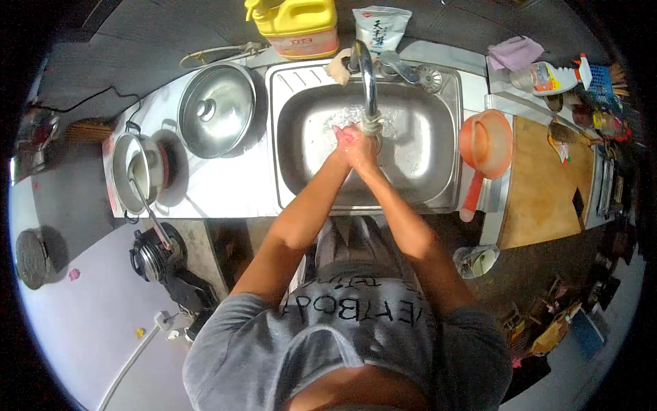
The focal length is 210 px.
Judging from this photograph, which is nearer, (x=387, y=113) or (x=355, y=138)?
(x=355, y=138)

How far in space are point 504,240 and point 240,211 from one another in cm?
87.8

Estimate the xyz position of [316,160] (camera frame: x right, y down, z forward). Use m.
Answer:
(-0.047, -0.147, 0.668)

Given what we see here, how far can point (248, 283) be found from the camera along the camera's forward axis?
265 millimetres

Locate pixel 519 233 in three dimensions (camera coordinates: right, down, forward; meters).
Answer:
(0.664, 0.097, 0.514)

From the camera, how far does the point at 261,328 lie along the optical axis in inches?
7.47

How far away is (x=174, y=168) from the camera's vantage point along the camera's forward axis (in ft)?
1.867

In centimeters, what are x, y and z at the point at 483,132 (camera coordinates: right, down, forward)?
(44.3, -21.5, 46.7)

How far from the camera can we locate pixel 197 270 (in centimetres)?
101.2

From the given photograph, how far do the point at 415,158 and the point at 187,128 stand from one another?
0.713 metres

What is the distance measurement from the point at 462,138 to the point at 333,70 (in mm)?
364

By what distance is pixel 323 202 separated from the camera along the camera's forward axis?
0.411m

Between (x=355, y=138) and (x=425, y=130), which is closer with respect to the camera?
(x=355, y=138)

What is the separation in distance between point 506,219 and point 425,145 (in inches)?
14.80

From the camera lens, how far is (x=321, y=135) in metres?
0.661

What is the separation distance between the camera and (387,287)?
0.872ft

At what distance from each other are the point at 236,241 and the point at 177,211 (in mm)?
827

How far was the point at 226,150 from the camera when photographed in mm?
467

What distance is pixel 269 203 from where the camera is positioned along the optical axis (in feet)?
1.901

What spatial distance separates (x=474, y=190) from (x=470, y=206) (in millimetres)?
38
